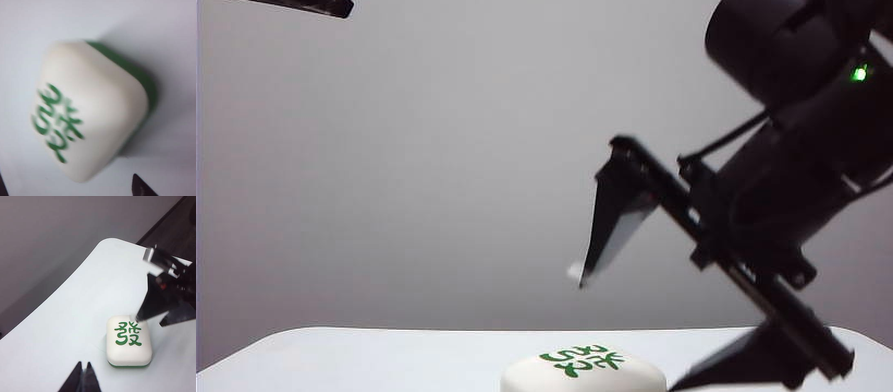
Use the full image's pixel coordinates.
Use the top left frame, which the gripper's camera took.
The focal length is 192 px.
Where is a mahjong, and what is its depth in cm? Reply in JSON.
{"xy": [89, 110], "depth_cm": 11.9}
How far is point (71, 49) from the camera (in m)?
0.131
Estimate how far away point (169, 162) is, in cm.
15.5
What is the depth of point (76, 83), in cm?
12.3
